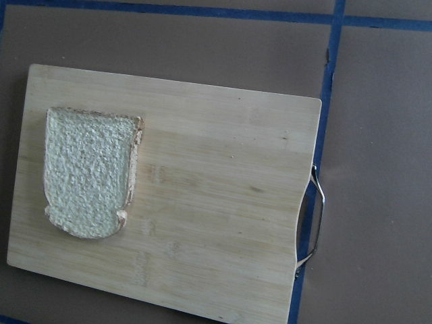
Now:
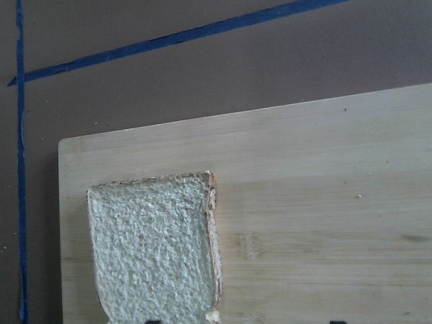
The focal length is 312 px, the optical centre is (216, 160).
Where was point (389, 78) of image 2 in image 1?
[274, 84]
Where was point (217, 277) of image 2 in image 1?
[130, 189]
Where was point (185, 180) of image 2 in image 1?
[121, 119]
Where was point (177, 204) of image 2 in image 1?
[113, 135]
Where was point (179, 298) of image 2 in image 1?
[101, 198]
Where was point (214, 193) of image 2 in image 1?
[141, 133]
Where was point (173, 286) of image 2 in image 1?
[98, 189]
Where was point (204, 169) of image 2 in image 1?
[137, 114]
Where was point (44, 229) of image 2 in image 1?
[7, 131]
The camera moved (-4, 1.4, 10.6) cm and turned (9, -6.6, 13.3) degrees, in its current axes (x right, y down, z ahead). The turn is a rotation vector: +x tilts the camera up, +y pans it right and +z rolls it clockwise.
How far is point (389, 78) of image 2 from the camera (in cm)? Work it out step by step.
Same point in image 1: (274, 84)
Lens distortion: small
Corrected for the turn = (274, 84) rotated by (-9, 6.6, -13.3) degrees = (296, 117)
Disparity in x = 296 - 389 = -93 px
Pixels from centre = 296 - 216 = 80 px
Depth = (focal length * move right - pixels from centre * move ahead) / disparity = (312 * (-4) - 80 * 10.6) / (-93) = (-1248 - 848) / (-93) = -2096 / (-93) = 22.5 cm
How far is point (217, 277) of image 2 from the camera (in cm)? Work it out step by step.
Same point in image 1: (130, 189)
Lens distortion: small
Corrected for the turn = (130, 189) rotated by (-9, 6.6, -13.3) degrees = (180, 253)
Disparity in x = 180 - 217 = -37 px
Pixels from centre = 180 - 216 = -36 px
Depth = (focal length * move right - pixels from centre * move ahead) / disparity = (312 * (-4) - (-36) * 10.6) / (-37) = (-1248 - (-381.6)) / (-37) = -866.4 / (-37) = 23.4 cm
